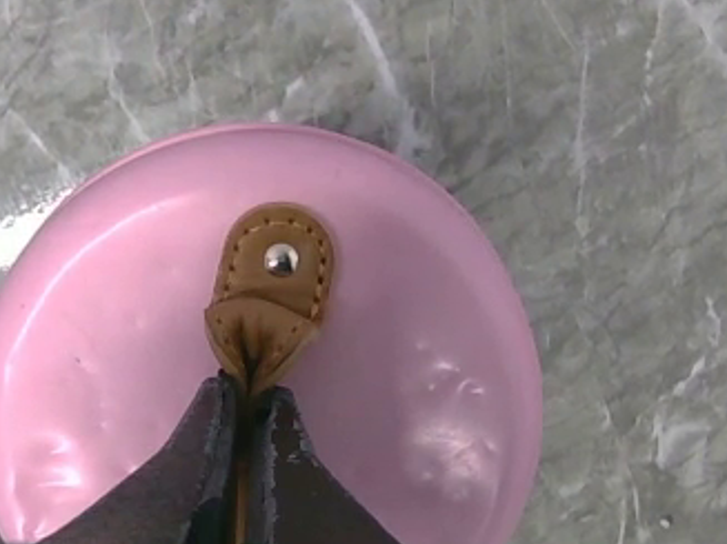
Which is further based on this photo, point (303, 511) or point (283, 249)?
point (283, 249)

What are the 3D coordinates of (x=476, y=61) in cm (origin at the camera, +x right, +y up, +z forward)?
(4.2, 7.9, 33.1)

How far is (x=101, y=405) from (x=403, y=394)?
0.05m

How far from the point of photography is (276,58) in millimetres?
322

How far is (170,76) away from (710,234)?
0.709 ft

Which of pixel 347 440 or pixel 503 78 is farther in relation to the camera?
pixel 503 78

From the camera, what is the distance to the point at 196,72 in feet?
1.04

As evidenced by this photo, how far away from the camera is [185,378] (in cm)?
15.2

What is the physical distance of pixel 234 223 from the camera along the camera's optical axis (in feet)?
0.49

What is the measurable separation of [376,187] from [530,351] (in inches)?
1.65

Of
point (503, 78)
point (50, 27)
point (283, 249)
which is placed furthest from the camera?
point (503, 78)

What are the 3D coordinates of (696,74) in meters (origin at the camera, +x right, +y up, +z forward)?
(0.126, 0.075, 0.343)

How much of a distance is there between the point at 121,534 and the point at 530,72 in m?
0.29

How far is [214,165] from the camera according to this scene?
15.3 cm

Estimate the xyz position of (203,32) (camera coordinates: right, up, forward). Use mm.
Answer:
(-59, 88, 317)

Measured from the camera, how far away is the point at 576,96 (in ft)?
1.11

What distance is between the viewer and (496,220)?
1.113ft

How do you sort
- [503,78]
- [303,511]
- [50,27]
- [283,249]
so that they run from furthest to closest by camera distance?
1. [503,78]
2. [50,27]
3. [283,249]
4. [303,511]

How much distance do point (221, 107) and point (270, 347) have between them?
0.20 meters

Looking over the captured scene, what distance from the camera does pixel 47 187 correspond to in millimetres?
316

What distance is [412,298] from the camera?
0.16m

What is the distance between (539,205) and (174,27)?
15.2 cm

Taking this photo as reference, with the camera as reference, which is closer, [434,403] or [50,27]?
[434,403]
